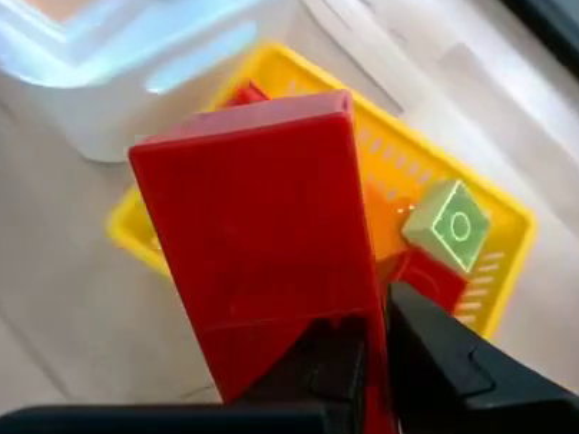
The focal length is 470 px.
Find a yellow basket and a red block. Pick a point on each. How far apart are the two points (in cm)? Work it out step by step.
Yellow basket: pixel (403, 162), depth ≈ 23.1 cm
Red block: pixel (250, 176), depth ≈ 7.1 cm
Offset in the image plane ≈ 5.2 cm
Depth offset = 23.1 - 7.1 = 16.0 cm
Total distance = √(offset in the image plane² + depth offset²) = √(5.2² + 16.0²) = 16.8 cm
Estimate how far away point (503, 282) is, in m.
0.206
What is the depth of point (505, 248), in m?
0.221
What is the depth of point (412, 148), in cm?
22.7
